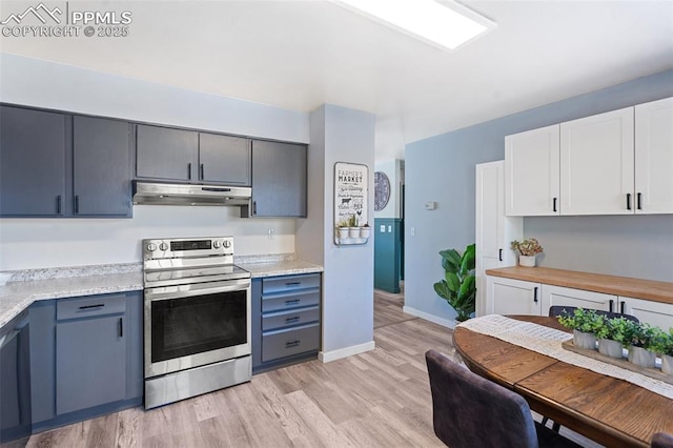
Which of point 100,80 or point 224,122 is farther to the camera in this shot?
point 224,122

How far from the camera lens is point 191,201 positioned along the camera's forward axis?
9.54 ft

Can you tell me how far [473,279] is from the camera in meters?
3.61

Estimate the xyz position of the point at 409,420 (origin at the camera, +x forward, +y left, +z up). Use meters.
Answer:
(2.21, -0.51, -1.36)

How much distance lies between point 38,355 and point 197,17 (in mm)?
2312

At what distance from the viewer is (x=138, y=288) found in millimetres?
2318

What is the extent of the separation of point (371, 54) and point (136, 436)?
296 centimetres

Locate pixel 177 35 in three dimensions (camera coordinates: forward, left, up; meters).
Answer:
(1.99, 1.00, 1.18)

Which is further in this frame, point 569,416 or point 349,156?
point 349,156

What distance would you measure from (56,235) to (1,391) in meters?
1.33

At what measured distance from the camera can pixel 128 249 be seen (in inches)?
110

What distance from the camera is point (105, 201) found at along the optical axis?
249 centimetres

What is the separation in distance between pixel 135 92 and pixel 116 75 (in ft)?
0.53

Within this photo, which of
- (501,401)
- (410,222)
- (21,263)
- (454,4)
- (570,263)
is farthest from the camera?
(410,222)

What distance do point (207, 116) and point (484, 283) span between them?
3240 mm

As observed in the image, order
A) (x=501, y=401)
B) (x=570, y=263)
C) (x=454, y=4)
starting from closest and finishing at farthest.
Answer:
(x=501, y=401) < (x=454, y=4) < (x=570, y=263)

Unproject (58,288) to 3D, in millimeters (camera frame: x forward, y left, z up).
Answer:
(2152, 1878, -437)

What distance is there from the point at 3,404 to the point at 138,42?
2181 millimetres

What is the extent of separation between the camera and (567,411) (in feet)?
3.43

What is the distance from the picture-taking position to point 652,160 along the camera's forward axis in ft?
7.54

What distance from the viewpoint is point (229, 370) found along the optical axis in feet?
8.66

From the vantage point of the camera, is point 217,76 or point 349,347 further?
point 349,347

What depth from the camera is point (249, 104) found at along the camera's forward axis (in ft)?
10.1
